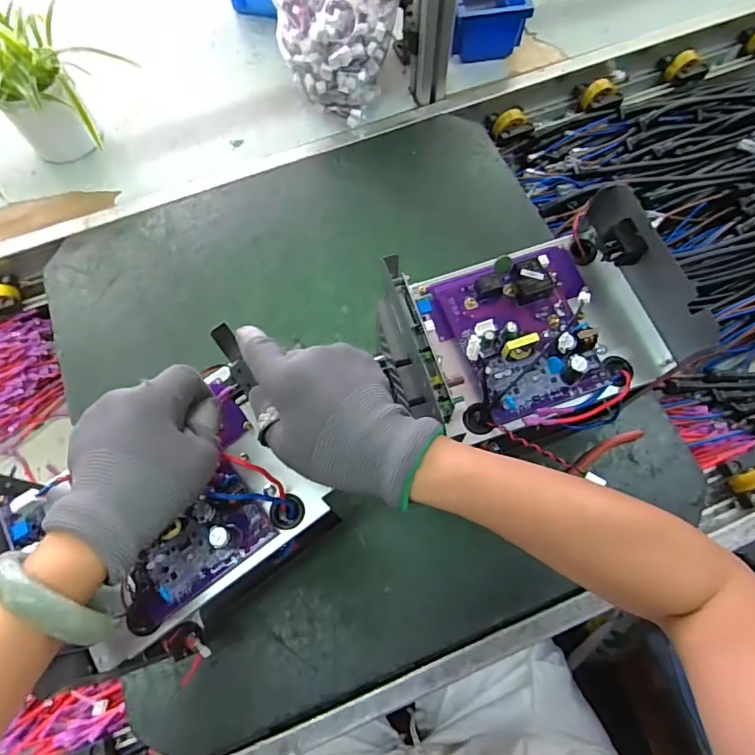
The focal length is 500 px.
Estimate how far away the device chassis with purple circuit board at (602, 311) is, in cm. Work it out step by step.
Opposite edges: (393, 362), (685, 274)
True span ≈ 24.4 cm
Span in the image = √((685 - 393)² + (362 - 274)²) = 305 px
Distance = focal length · true span / span in the image = 500 · 24.4 / 305 = 40.0 cm
